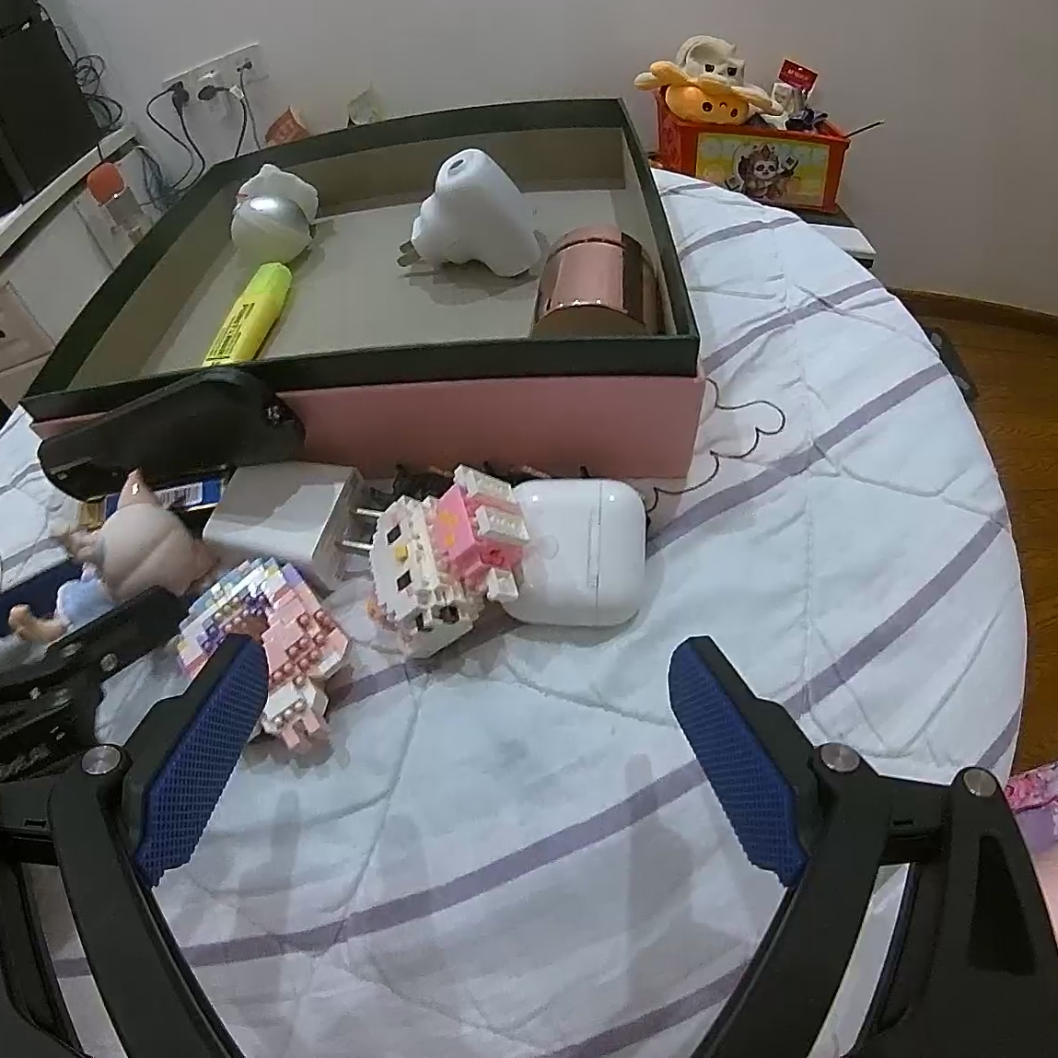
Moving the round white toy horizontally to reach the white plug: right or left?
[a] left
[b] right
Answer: [b]
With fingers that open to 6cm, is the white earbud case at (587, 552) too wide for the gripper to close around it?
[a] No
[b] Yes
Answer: [a]
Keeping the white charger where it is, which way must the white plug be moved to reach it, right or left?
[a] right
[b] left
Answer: [b]
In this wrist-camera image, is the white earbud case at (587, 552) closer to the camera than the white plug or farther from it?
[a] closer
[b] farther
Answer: [a]
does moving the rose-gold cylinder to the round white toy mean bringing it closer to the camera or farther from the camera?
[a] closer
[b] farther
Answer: [b]
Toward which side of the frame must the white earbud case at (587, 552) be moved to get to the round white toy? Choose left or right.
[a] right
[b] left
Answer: [b]
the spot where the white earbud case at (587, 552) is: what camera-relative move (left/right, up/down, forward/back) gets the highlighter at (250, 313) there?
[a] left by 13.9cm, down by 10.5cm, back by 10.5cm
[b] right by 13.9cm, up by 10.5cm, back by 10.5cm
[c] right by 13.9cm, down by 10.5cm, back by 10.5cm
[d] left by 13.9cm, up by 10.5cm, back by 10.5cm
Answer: [c]
